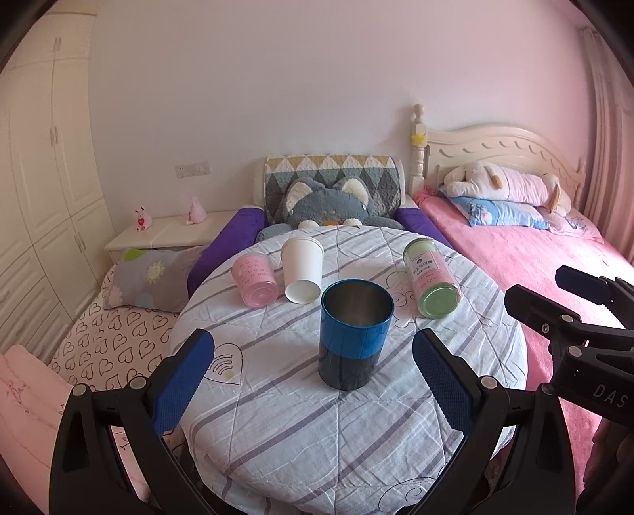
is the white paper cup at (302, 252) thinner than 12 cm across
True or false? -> true
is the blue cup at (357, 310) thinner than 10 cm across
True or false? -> true
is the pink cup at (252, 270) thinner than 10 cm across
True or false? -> true
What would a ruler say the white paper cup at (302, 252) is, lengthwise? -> End to end, the white paper cup at (302, 252) spans about 10.8 cm.
